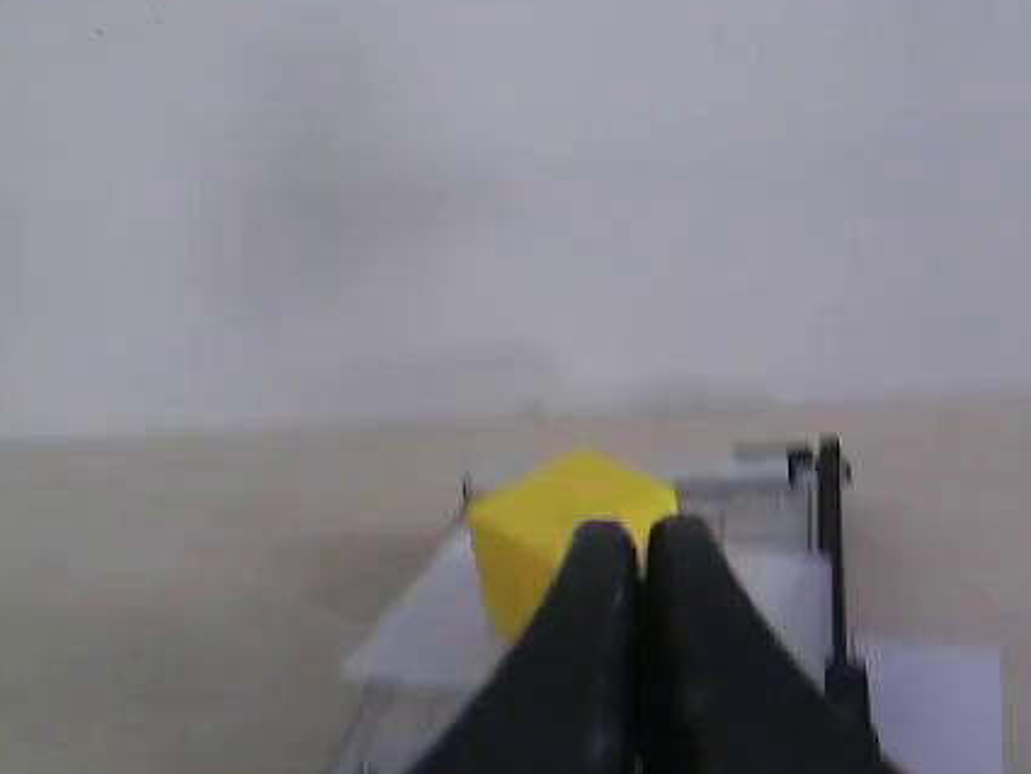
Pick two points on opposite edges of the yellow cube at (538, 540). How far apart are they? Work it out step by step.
True span ≈ 7.6 cm
Opposite edges: (481, 578), (642, 474)
Span in pixels = √((642 − 481)² + (578 − 474)²) = 192 px
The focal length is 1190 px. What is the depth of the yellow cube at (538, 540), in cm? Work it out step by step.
Depth = focal length × true span / span in pixels = 1190 × 7.6 / 192 = 47.1 cm
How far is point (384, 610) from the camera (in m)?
0.589
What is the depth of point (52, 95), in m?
0.721
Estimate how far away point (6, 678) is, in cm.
57.9
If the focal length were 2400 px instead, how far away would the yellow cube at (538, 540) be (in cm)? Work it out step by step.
Depth = focal length × true span / span in pixels = 2400 × 7.6 / 192 = 95.0 cm
